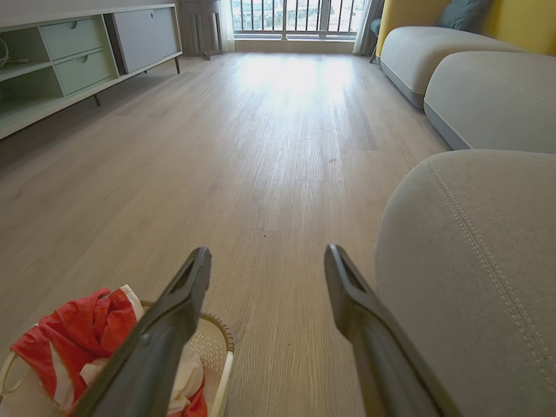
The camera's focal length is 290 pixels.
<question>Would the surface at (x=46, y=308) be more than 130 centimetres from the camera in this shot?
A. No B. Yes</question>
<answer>A. No</answer>
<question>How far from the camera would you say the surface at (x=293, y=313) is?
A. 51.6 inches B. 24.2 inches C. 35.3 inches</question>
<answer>B. 24.2 inches</answer>
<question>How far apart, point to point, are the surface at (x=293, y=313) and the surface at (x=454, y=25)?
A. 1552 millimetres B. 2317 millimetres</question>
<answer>B. 2317 millimetres</answer>
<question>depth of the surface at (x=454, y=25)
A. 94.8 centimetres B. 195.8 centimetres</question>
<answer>B. 195.8 centimetres</answer>
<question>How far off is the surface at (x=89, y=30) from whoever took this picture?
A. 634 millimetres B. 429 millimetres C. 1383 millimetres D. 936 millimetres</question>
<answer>C. 1383 millimetres</answer>
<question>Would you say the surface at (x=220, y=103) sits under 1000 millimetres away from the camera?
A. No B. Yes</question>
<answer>A. No</answer>
